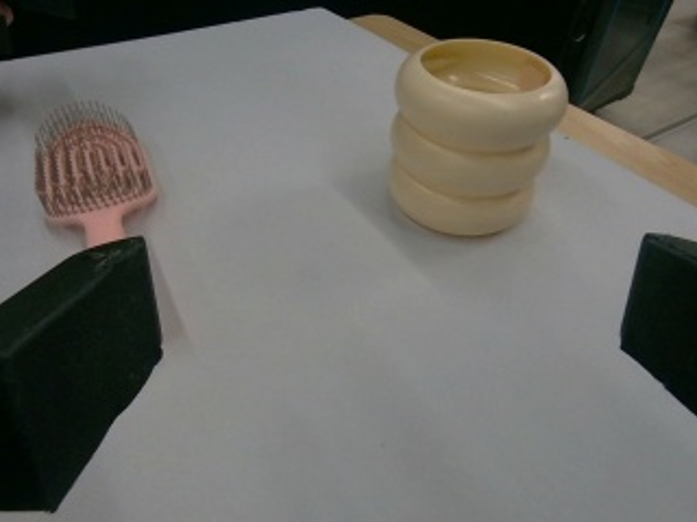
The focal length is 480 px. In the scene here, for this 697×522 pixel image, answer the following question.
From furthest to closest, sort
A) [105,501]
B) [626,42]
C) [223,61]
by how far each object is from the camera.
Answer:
[626,42], [223,61], [105,501]

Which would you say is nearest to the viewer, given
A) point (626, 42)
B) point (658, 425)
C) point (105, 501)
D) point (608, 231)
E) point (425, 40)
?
point (105, 501)

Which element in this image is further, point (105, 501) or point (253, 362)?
point (253, 362)

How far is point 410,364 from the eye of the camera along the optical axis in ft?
0.812

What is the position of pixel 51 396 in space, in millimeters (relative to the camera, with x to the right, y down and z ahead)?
(-39, 18, 62)

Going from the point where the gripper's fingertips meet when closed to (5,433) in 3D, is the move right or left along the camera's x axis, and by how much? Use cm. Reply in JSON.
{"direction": "left", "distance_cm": 5.2}

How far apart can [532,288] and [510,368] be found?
0.211 ft

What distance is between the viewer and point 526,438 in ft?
0.721

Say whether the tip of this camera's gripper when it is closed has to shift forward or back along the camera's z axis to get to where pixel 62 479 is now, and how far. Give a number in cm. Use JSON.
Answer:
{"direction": "back", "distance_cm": 4.8}

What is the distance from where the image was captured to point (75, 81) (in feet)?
1.498

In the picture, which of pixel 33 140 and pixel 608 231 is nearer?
pixel 608 231

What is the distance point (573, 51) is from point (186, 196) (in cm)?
151.1

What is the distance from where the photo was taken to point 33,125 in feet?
1.312

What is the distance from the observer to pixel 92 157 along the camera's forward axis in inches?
13.43

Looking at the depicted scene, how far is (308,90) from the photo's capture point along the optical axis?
1.525ft

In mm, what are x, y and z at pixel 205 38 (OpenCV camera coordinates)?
(-165, -259, 548)

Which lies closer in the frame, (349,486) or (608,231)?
(349,486)

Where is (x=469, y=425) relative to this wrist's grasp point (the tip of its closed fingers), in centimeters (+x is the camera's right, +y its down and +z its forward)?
(4.7, 7.2, 11.2)

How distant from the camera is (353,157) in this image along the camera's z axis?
384 mm

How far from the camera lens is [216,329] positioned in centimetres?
26.0

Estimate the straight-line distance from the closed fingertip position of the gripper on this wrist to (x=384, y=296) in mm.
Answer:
168

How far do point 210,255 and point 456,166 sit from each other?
16.1 cm

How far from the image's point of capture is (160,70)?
0.483 m

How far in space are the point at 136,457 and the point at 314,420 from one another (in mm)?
80

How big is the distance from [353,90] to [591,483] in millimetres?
389

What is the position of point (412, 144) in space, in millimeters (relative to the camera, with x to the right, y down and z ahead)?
(40, -72, 292)
